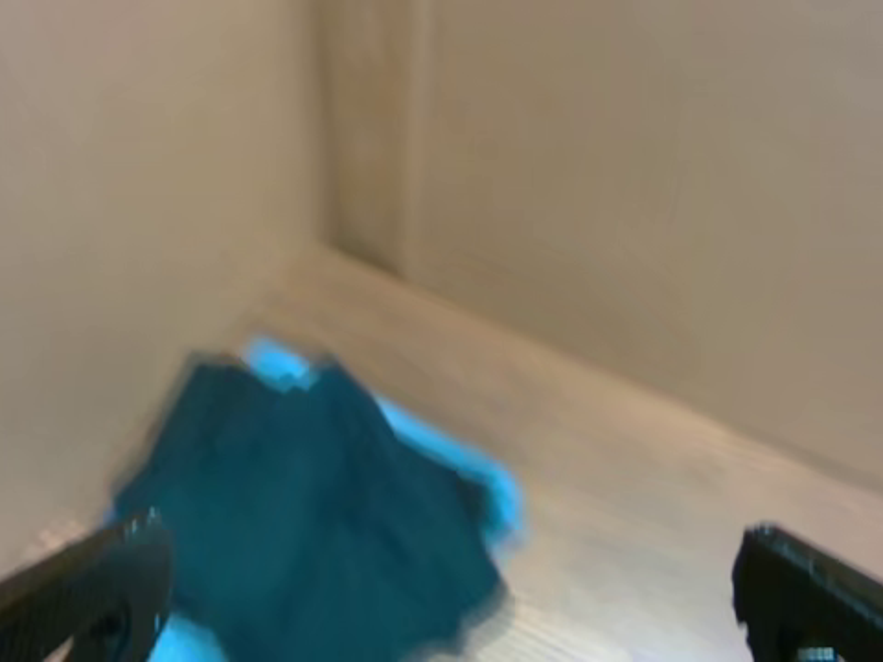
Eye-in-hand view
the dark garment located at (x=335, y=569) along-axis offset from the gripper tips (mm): 212
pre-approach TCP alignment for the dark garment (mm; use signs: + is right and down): [-80, 239]
